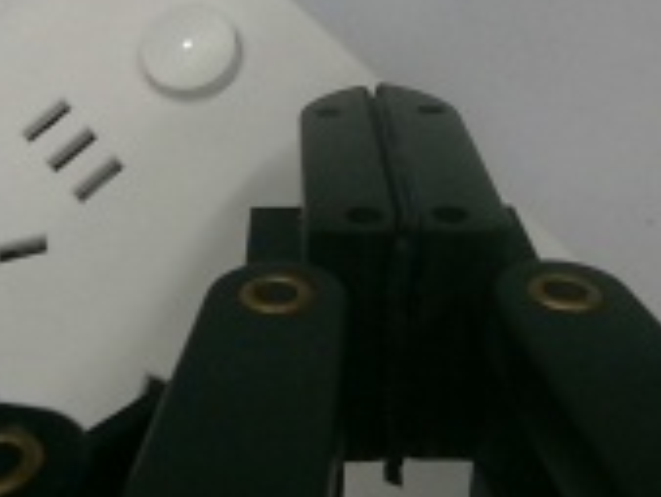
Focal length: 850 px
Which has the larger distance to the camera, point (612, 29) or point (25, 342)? point (612, 29)
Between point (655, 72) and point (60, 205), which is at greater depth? point (655, 72)
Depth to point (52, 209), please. 0.118 meters
